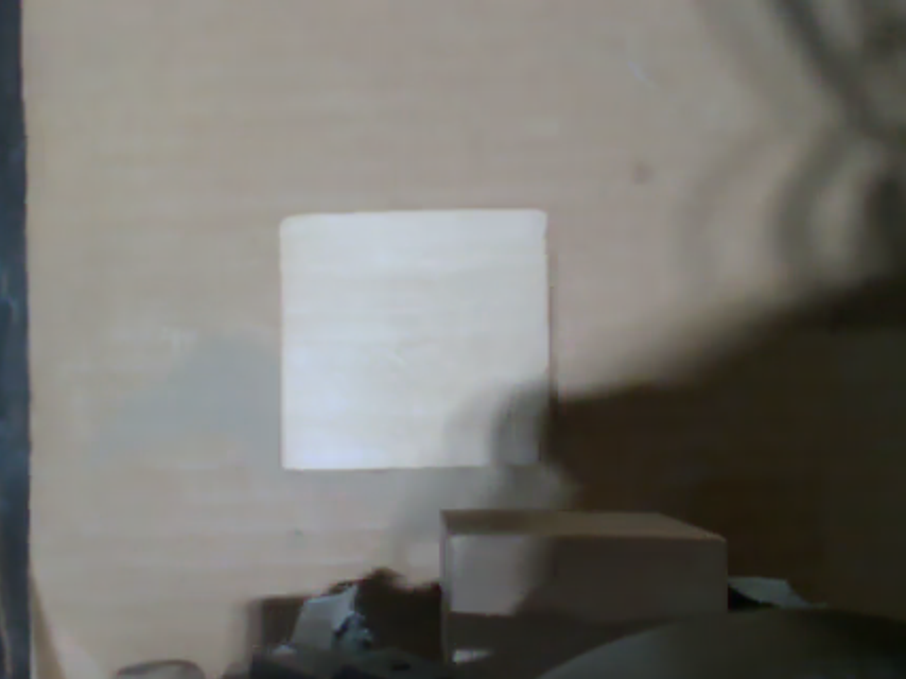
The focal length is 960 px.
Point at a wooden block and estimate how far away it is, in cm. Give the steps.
Location: (412, 285)
Edge pixels: (284, 340), (549, 338)
Size in pixels = √((549 - 284)² + (340 - 338)²) = 265 px
Physical size ≈ 5.0 cm
Distance from the camera = focal length × physical size / size in pixels = 960 × 5.0 / 265 = 18.1 cm
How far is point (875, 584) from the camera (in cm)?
22.4
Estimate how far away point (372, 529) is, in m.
0.229
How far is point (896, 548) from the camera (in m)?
0.224
